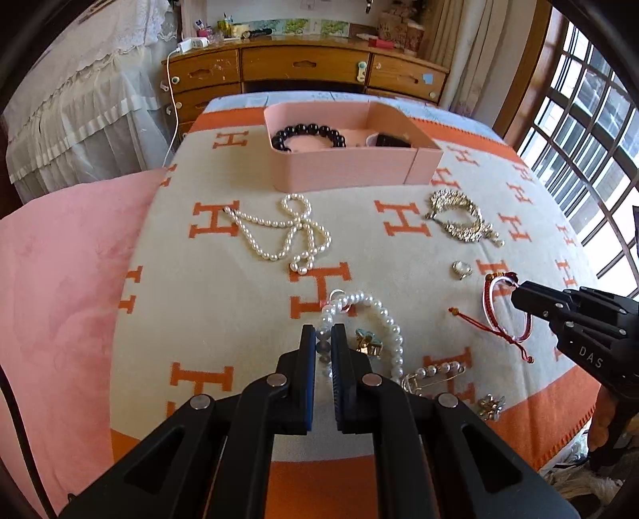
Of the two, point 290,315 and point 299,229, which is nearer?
point 290,315

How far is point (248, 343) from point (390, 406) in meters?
0.114

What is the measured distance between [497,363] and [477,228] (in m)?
0.140

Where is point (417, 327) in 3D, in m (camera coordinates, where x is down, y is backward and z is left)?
(0.042, -0.166, -0.073)

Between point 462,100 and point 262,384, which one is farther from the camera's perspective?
point 462,100

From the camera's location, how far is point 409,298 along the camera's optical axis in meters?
0.177

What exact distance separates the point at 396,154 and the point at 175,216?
0.722 feet

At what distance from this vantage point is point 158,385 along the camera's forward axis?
129 millimetres

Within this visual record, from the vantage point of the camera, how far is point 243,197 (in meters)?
0.219

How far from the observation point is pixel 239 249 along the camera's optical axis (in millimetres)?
189

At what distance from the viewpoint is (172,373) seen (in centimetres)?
13.5

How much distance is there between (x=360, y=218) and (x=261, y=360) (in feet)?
0.475

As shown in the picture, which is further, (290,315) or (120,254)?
(120,254)

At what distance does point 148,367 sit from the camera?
13.4 centimetres

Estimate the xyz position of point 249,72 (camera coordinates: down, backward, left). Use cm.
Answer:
(-77.2, -69.8, 26.9)

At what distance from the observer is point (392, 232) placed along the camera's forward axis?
0.686 feet

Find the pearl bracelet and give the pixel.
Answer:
(383, 319)

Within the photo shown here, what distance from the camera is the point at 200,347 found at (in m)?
0.147
